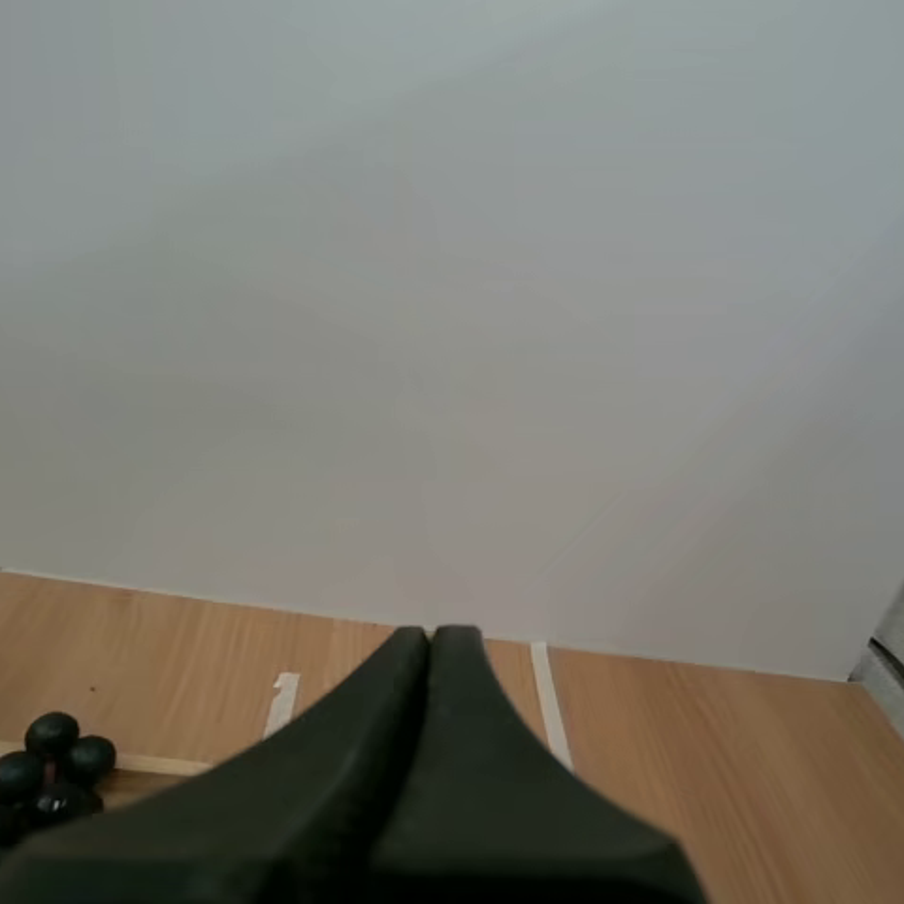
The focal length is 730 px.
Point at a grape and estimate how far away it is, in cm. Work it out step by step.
Position in the image: (34, 763)
Opposite edges: (13, 752), (13, 803)
Span in pixels = 803 − 752 = 51 px
Physical span ≈ 1.9 cm
Depth = focal length × physical span / span in pixels = 730 × 1.9 / 51 = 27.2 cm
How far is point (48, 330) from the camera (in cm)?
39.2
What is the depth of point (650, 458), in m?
0.466
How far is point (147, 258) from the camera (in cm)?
38.1
